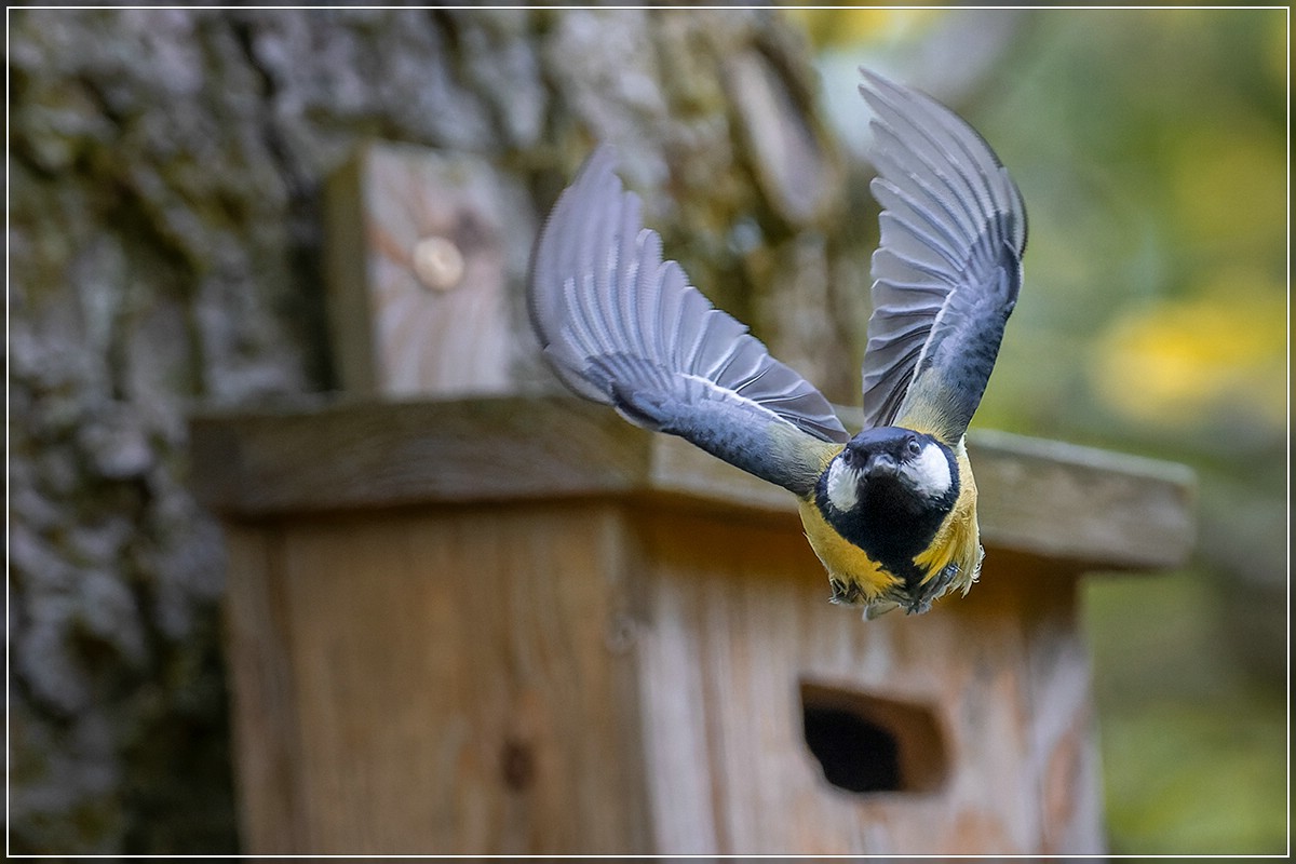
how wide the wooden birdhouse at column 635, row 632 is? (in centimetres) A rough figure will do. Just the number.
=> 19
